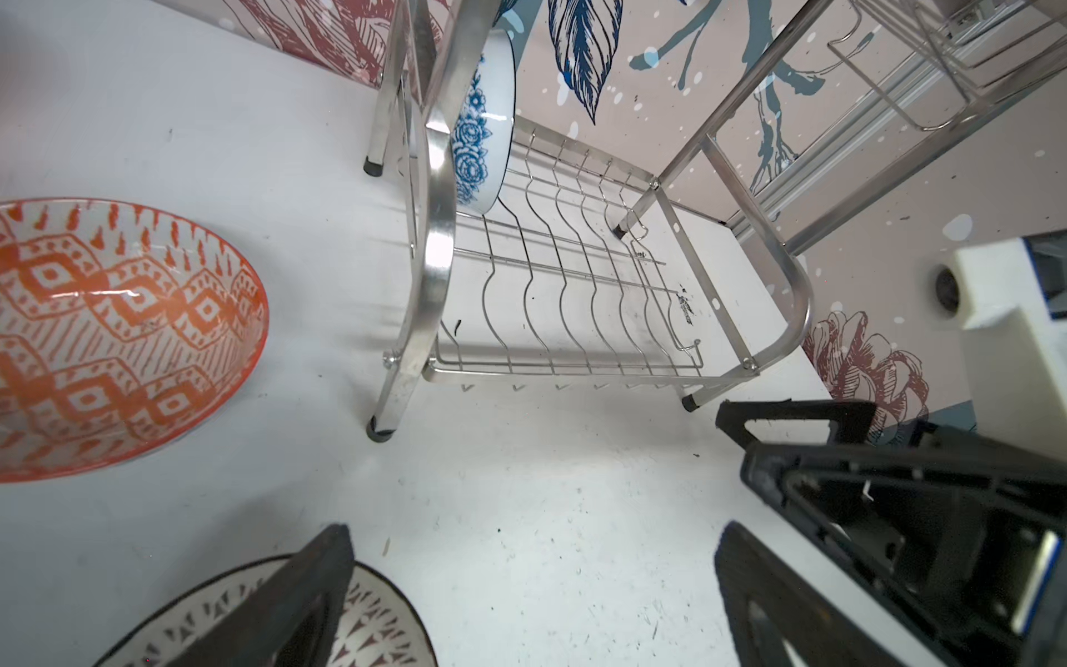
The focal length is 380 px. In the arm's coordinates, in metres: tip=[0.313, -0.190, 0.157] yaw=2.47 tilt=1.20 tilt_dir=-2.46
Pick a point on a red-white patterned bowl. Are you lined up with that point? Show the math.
Red-white patterned bowl: at (135, 302)
Going straight down, the gripper lands at: (389, 600)
Offset right in the picture: about -0.156 m
Offset up in the picture: about 0.111 m
Picture right, in the arm's axes = (cos(yaw), sin(yaw)) = (cos(2.47), sin(2.47)) = (-0.783, 0.622)
Picture up, in the arm's axes = (-sin(yaw), cos(yaw)) = (-0.622, -0.783)
Move = offset right * picture right + offset up * picture up = -0.156 * (-0.783, 0.622) + 0.111 * (-0.622, -0.783) = (0.053, -0.184) m
Goal = tip + move = (0.313, -0.190) + (0.053, -0.184) = (0.366, -0.374) m
Distance to move = sqrt(0.053^2 + (-0.184)^2) = 0.191 m
Lined up (within 0.02 m)? 0.191 >= 0.02, so no
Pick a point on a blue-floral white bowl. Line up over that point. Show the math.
Blue-floral white bowl: at (479, 137)
Going straight down, the gripper lands at: (389, 600)
Offset right in the picture: about -0.022 m (measured parallel to the ground, though from here the point appears right of the landing spot)
Offset up in the picture: about 0.214 m
Picture right, in the arm's axes = (cos(yaw), sin(yaw)) = (cos(2.47), sin(2.47)) = (-0.783, 0.622)
Picture up, in the arm's axes = (-sin(yaw), cos(yaw)) = (-0.622, -0.783)
Move = offset right * picture right + offset up * picture up = -0.022 * (-0.783, 0.622) + 0.214 * (-0.622, -0.783) = (-0.116, -0.181) m
Goal = tip + move = (0.313, -0.190) + (-0.116, -0.181) = (0.197, -0.371) m
Distance to move = sqrt((-0.116)^2 + (-0.181)^2) = 0.215 m
Lined up before moving (within 0.02 m)? 0.215 >= 0.02, so no
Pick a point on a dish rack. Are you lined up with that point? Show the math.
Dish rack: at (572, 242)
Going straight down, the gripper lands at: (389, 600)
Offset right in the picture: about 0.133 m
Offset up in the picture: about 0.326 m
Picture right, in the arm's axes = (cos(yaw), sin(yaw)) = (cos(2.47), sin(2.47)) = (-0.783, 0.622)
Picture up, in the arm's axes = (-sin(yaw), cos(yaw)) = (-0.622, -0.783)
Move = offset right * picture right + offset up * picture up = 0.133 * (-0.783, 0.622) + 0.326 * (-0.622, -0.783) = (-0.307, -0.173) m
Goal = tip + move = (0.313, -0.190) + (-0.307, -0.173) = (0.006, -0.363) m
Distance to move = sqrt((-0.307)^2 + (-0.173)^2) = 0.352 m
Lined up (within 0.02 m)? 0.352 >= 0.02, so no
